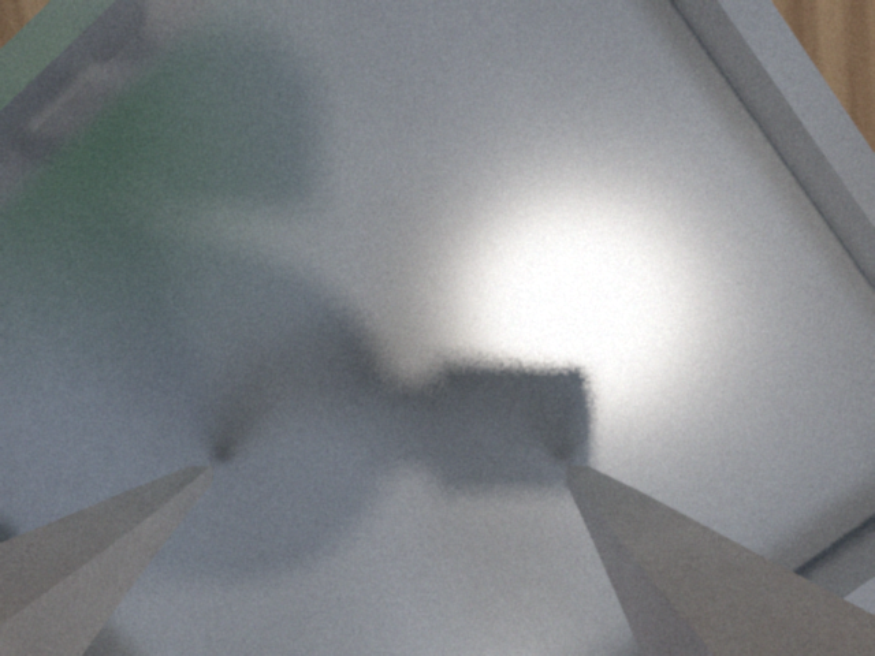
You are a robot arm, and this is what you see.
What would it take, sideways and vertically, for the arm to point at the spot at pixel <687, 47>? Answer in inches.
right: 2.3 in; up: 3.4 in
What's the forward offset of the spot at pixel <700, 88> from the fingertips along the tool axis? Answer in inches.
0.2 in
What is the remaining forward travel for the fingers to reach the spot at pixel <464, 209>? Answer in inches.
0.2 in
What 3D move, in the hand's own frame, puts the fingertips on the tray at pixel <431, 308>? Answer in inches.
right: 0.4 in; up: 1.4 in; forward: 0.2 in
Forward gap along the approach axis between gripper tips and the spot at pixel <687, 47>? Answer in inches.
0.2 in
